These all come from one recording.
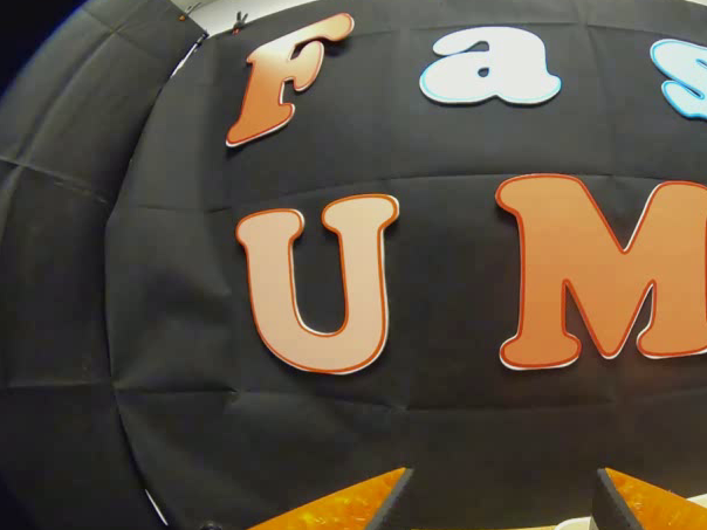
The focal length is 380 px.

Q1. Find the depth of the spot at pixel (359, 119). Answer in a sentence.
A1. It's 0.606 m away.

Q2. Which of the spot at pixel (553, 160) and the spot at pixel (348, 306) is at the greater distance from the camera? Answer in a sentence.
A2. That would be the spot at pixel (348, 306).

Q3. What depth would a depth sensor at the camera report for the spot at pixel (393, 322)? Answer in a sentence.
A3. It's about 0.566 m away.

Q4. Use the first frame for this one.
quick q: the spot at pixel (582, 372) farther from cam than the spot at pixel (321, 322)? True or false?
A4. false

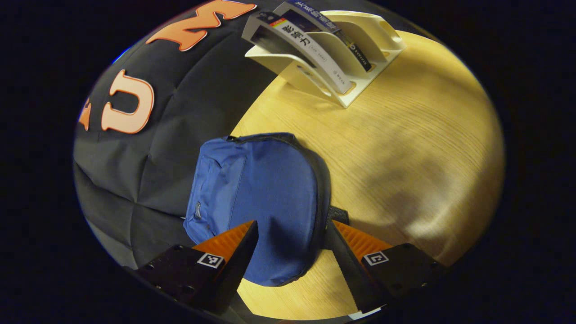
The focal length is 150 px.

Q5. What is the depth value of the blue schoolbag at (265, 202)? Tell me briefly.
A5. Approximately 0.196 m.

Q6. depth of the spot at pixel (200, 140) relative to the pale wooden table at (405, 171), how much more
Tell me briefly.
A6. Close to 0.426 m.

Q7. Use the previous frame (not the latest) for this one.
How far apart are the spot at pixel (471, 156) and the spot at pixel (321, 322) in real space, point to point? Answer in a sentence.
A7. It's about 0.380 m.

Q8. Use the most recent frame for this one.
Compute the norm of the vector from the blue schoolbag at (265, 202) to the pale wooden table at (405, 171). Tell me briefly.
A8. approx 0.195 m

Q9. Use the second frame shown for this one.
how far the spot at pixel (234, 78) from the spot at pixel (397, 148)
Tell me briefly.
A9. Roughly 0.569 m.

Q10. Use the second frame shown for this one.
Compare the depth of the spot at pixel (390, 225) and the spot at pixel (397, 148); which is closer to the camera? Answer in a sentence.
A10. The spot at pixel (390, 225) is closest.

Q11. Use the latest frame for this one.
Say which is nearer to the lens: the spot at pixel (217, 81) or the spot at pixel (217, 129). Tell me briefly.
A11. The spot at pixel (217, 81), I think.

